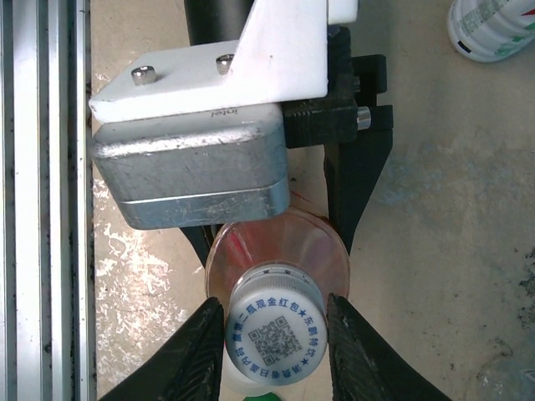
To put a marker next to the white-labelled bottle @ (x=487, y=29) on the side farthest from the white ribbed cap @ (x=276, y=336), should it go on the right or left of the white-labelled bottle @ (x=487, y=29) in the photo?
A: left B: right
B
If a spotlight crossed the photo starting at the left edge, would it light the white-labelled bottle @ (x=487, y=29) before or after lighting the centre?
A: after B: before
A
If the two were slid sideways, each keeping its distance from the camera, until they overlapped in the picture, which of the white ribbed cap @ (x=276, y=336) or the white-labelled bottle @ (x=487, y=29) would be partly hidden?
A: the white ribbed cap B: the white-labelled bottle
B
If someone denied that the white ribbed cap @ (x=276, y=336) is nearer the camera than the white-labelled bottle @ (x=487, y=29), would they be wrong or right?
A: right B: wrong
B
